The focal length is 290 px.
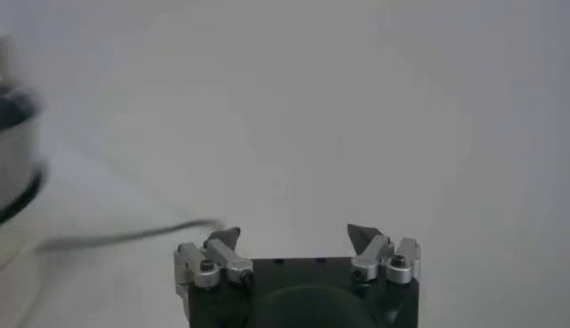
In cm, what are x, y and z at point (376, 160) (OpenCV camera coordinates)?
(12.1, -1.1, 39.9)

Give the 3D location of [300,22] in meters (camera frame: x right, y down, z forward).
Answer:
(0.018, -0.190, 0.380)

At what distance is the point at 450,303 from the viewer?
16.68 inches

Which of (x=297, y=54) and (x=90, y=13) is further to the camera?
(x=90, y=13)

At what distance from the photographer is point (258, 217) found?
0.45 meters

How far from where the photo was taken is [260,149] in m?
0.43

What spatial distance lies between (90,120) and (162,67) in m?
0.19

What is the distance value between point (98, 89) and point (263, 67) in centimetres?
33.5

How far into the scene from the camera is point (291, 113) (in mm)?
406

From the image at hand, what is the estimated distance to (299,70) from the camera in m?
0.39

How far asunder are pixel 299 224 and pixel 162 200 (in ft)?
0.85

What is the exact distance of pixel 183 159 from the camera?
0.49 meters

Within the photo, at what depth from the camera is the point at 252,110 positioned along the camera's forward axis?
42.5cm

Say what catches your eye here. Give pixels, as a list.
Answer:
- dark cord (126, 235)

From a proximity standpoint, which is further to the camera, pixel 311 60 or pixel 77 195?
pixel 77 195

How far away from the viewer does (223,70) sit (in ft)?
1.41

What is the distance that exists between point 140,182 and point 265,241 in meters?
0.26

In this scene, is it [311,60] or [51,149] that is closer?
[311,60]
